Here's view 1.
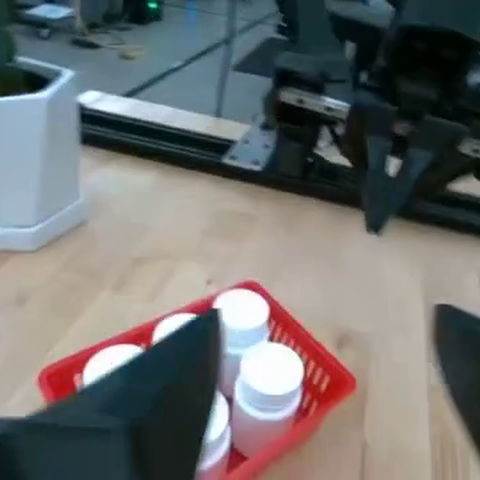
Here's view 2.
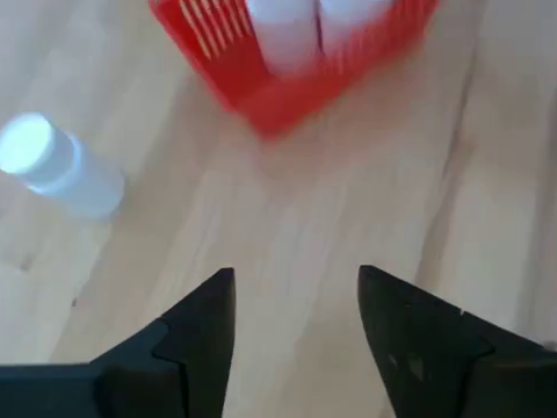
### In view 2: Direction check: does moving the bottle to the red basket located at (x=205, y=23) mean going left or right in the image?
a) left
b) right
b

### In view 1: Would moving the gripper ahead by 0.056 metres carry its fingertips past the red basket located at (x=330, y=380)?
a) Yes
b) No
b

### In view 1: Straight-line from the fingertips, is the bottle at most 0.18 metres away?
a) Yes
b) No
a

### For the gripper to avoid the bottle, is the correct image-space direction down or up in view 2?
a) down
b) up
a

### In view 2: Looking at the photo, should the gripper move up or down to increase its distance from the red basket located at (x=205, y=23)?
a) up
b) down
b

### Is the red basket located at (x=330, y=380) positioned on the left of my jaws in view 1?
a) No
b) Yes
a

